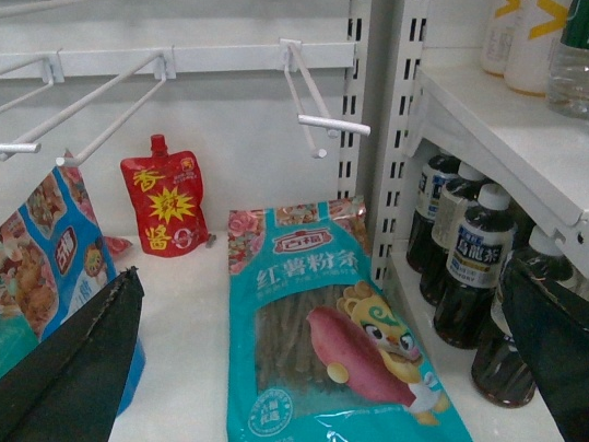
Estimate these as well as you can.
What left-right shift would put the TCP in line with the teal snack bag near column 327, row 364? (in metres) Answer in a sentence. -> The left/right displacement of the teal snack bag near column 327, row 364 relative to the tool tip is 0.036 m to the right.
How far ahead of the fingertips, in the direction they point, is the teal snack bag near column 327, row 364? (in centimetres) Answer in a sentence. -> Only counting the approach direction, the teal snack bag near column 327, row 364 is forward of the fingertip plane by 18.8 cm.
